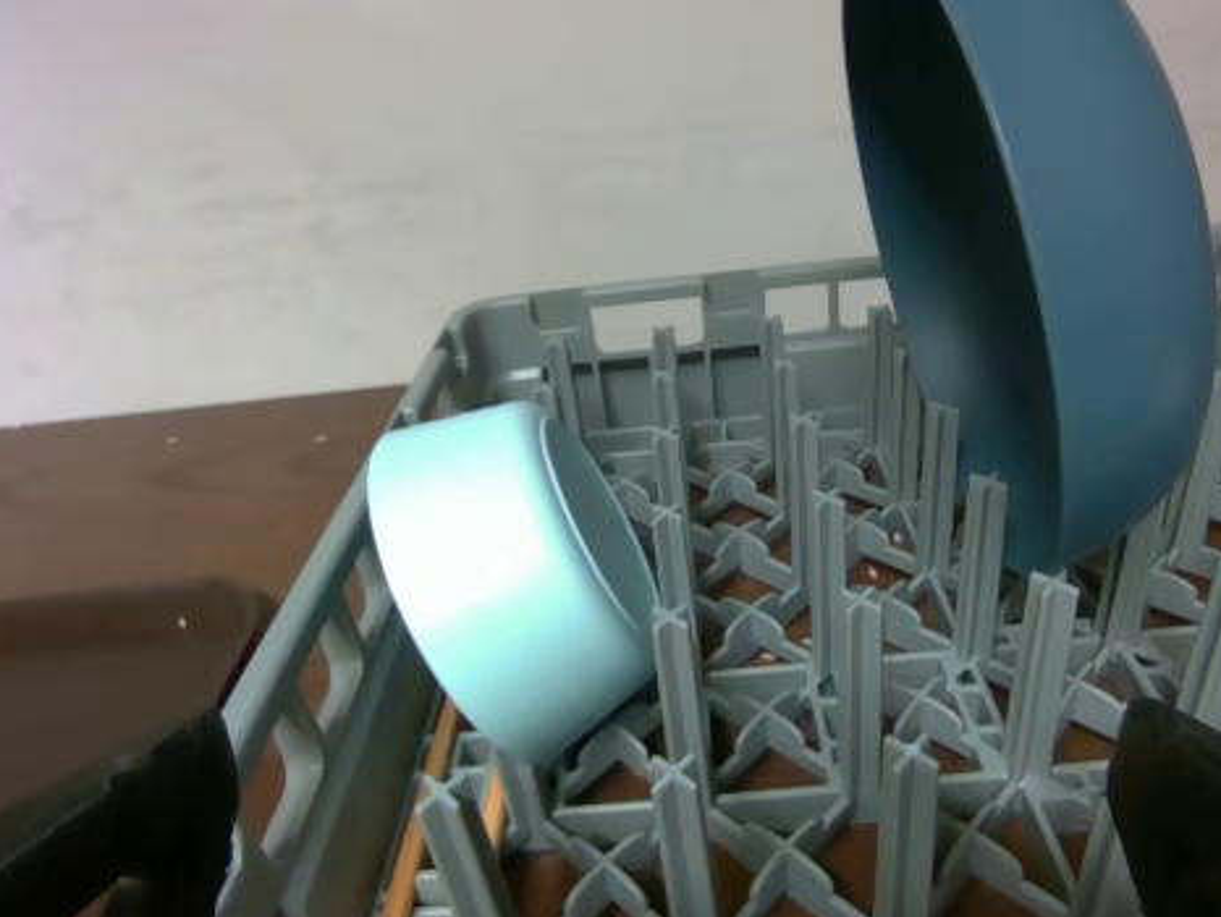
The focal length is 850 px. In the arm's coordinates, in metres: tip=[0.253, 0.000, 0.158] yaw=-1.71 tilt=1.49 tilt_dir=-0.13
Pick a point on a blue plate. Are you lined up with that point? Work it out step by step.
Blue plate: pixel (1020, 134)
Spot straight below the gripper: below the image
Gap right in the image ≈ 0.074 m
Gap up in the image ≈ 0.114 m
Image right, in the arm's axes = (cos(yaw), sin(yaw)) = (cos(-1.71), sin(-1.71)) = (-0.139, -0.990)
Image up, in the arm's axes = (-sin(yaw), cos(yaw)) = (0.990, -0.139)
Move = gap right × image right + gap up × image up = 0.074 × (-0.139, -0.990) + 0.114 × (0.990, -0.139) = (0.103, -0.089) m
Goal = tip + move = (0.253, 0.000) + (0.103, -0.089) = (0.356, -0.089) m
Distance to move = √(0.103² + (-0.089)²) = 0.136 m
Lined up (within 0.02 m)? 0.136 ≥ 0.02, so no
